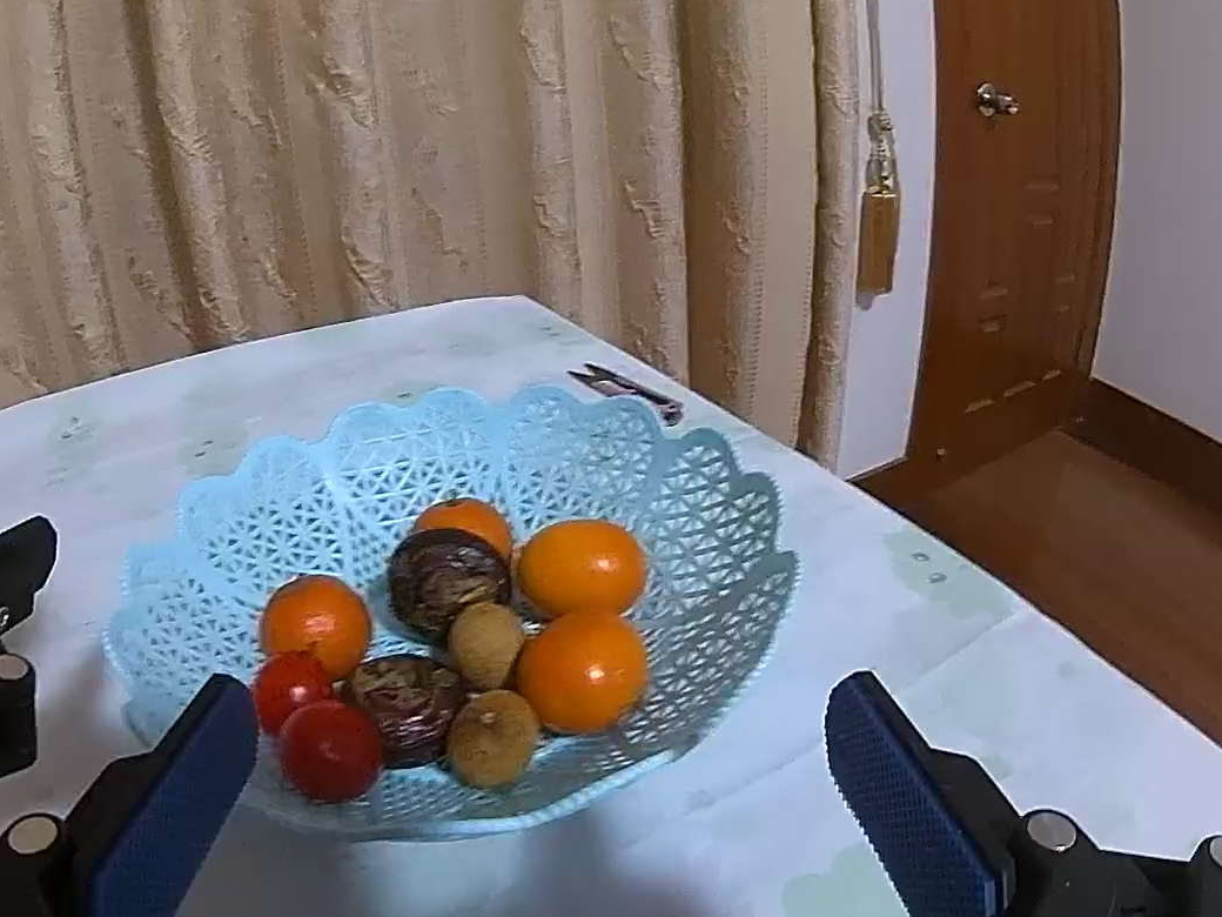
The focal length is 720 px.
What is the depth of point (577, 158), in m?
0.778
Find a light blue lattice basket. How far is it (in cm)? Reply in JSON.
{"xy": [330, 503], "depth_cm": 28.7}
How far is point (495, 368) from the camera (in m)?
0.474
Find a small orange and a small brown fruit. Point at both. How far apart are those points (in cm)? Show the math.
Small orange: pixel (585, 668), depth ≈ 19.2 cm
Small brown fruit: pixel (494, 742), depth ≈ 18.3 cm
Difference in the image plane ≈ 3.1 cm
Depth difference = 19.2 - 18.3 = 0.9 cm
Distance = sqrt(difference in the image plane^2 + depth difference^2) = sqrt(3.1^2 + 0.9^2) = 3.2 cm
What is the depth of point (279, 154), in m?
0.693
